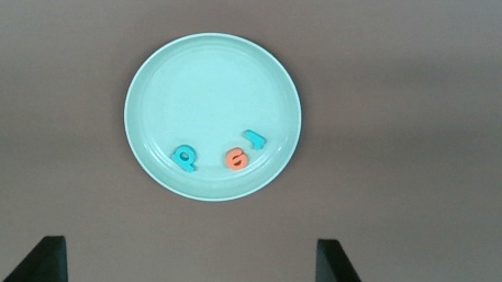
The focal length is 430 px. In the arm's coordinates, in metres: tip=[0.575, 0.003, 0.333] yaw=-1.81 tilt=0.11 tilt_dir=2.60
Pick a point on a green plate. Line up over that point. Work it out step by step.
Green plate: at (199, 86)
Spot straight below the gripper: (220, 81)
Error right in the image ~ -0.025 m
Error up in the image ~ -0.005 m
Image right, in the arm's axes = (cos(yaw), sin(yaw)) = (cos(-1.81), sin(-1.81)) = (-0.237, -0.972)
Image up, in the arm's axes = (-sin(yaw), cos(yaw)) = (0.972, -0.237)
Move = error right * image right + error up * image up = -0.025 * (-0.237, -0.972) + (-0.005) * (0.972, -0.237) = (0.001, 0.025) m
Target = tip + move = (0.575, 0.003) + (0.001, 0.025) = (0.576, 0.028) m
Distance to move = sqrt(0.001**2 + 0.025**2) = 0.025 m
Lined up before moving (within 0.02 m)? 0.025 >= 0.02, so no
